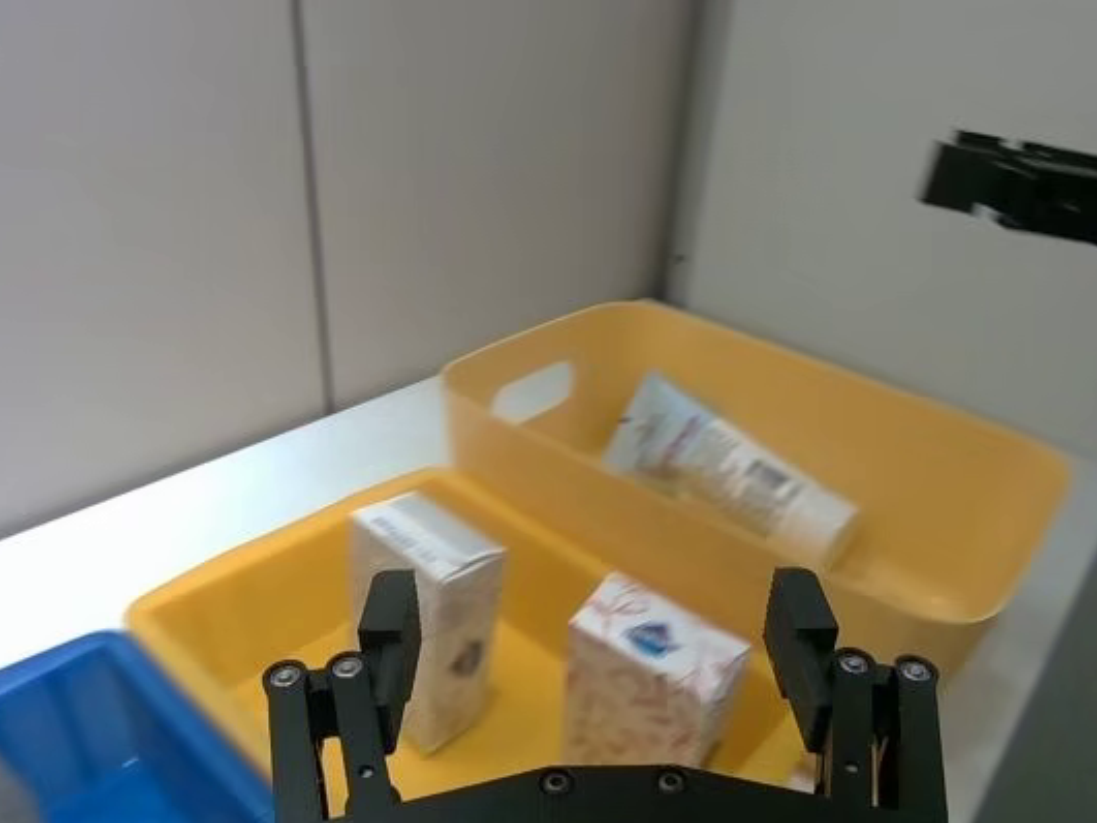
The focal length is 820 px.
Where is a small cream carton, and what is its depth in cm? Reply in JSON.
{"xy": [405, 532], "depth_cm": 32.9}
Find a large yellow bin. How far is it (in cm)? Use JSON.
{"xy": [955, 495], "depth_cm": 47.0}
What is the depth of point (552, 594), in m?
0.407
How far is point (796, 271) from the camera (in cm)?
80.3
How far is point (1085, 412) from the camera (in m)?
0.667
